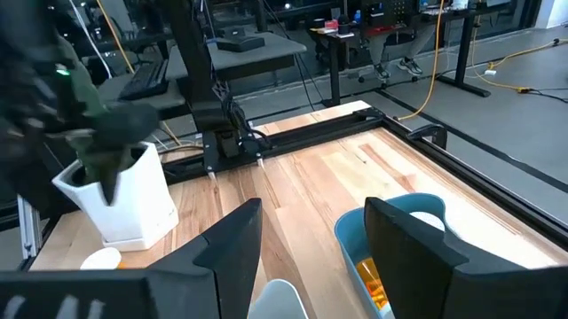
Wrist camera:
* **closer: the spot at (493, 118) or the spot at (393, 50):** The spot at (493, 118)
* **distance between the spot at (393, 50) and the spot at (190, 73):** 3.317 metres
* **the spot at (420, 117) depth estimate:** 2.526 metres
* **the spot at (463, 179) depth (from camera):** 0.490 metres
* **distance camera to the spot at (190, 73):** 0.516 metres
